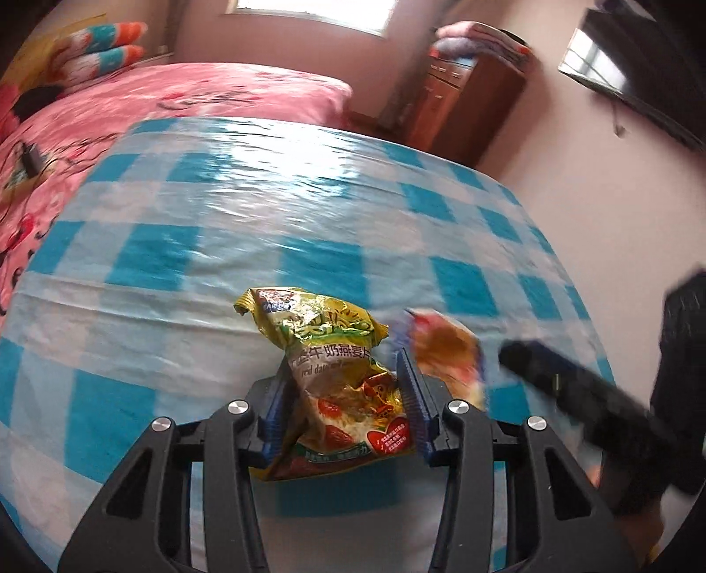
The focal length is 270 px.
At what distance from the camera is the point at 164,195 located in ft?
0.563

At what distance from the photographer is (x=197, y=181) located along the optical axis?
19.1 cm

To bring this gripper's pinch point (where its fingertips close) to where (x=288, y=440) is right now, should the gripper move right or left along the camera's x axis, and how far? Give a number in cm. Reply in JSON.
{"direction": "left", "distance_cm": 2.2}

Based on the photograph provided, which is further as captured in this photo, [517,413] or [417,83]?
[417,83]

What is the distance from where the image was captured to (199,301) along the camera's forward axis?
0.435 feet

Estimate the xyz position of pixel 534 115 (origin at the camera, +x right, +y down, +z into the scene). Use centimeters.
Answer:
(86.4, -80.6, 84.3)

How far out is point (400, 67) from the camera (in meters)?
1.697

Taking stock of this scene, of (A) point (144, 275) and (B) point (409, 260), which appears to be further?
(B) point (409, 260)

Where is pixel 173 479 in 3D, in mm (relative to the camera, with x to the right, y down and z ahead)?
(-47, 52, 47)

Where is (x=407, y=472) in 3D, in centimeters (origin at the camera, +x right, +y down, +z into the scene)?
(2.9, 9.1, 10.9)

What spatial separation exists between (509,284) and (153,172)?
353 mm

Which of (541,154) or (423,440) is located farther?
(541,154)

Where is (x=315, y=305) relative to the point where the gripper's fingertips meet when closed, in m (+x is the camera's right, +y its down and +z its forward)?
(-0.013, -0.028, -0.020)

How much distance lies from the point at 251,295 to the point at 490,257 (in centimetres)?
22.8

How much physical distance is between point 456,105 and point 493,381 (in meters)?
1.417

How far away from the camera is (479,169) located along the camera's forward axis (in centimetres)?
127.9

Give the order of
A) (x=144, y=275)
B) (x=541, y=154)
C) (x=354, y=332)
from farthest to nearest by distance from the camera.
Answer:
(x=541, y=154)
(x=144, y=275)
(x=354, y=332)

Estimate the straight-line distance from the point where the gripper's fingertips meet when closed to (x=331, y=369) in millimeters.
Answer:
38

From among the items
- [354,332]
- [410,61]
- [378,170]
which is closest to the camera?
[354,332]

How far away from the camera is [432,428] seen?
2.82 inches

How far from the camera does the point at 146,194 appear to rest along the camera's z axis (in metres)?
0.167

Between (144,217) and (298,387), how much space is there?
0.562ft

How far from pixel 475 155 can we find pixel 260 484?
162.9cm

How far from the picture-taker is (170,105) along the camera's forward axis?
0.484 meters

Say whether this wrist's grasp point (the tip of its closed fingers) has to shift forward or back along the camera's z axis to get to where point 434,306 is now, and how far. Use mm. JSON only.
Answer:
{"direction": "forward", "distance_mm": 49}

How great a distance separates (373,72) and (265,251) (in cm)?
242.8

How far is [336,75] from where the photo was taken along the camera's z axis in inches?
70.93
